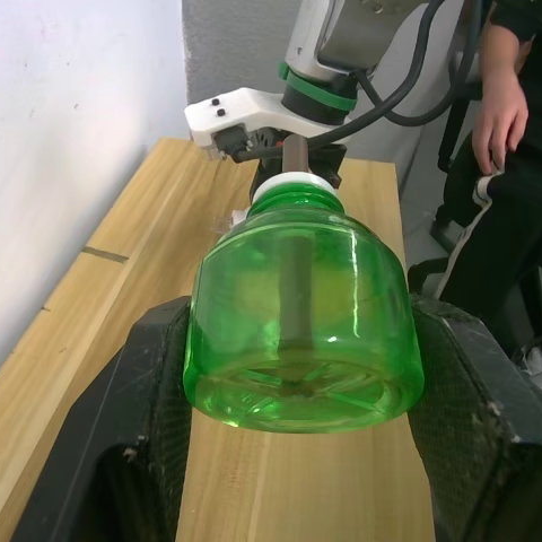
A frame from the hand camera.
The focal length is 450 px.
Determine the length of the green liquid bottle. -> ~0.058 m
In this image, is the green liquid bottle narrower than 0.06 m? -> Yep
How far into the scene is the green liquid bottle, counting from the camera? -> ~0.068 m
